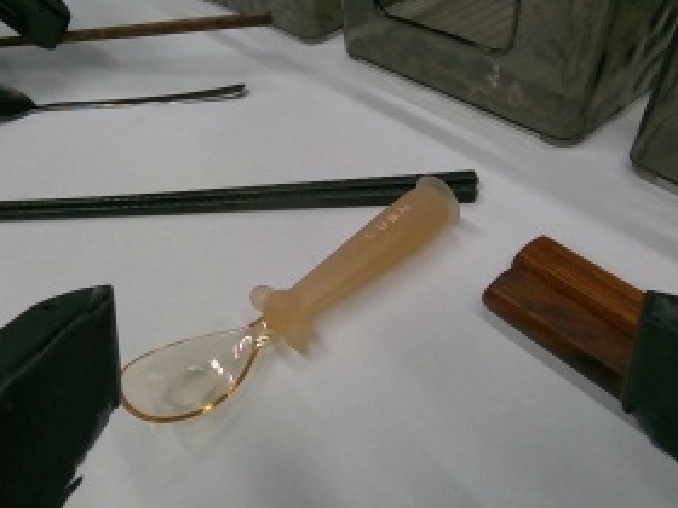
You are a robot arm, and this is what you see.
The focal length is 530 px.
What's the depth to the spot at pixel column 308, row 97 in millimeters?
277 millimeters

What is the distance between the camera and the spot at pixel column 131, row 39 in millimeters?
364 millimeters

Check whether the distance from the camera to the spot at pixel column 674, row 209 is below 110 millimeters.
no

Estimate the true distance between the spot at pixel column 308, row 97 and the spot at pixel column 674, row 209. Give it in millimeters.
173 millimeters

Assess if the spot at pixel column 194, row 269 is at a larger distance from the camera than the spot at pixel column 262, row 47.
no

